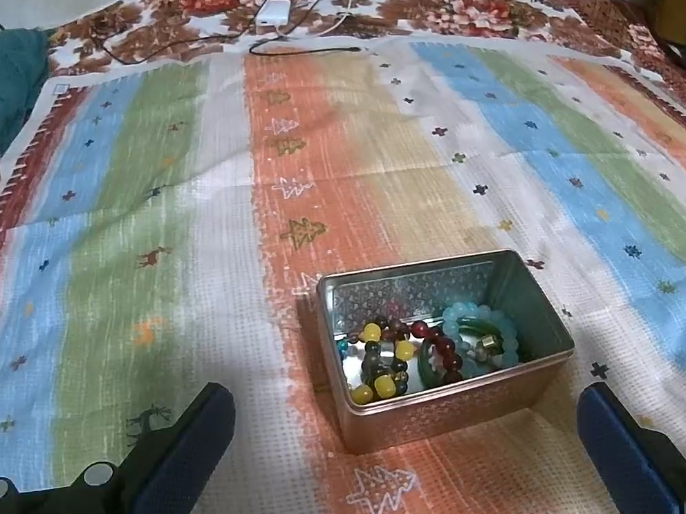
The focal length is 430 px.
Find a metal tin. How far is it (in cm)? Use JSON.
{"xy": [411, 293], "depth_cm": 29.2}
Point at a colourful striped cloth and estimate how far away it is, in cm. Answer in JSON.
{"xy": [161, 231], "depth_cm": 35.0}
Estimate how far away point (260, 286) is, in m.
0.32
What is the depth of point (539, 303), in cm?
27.0
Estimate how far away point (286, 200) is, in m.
0.40
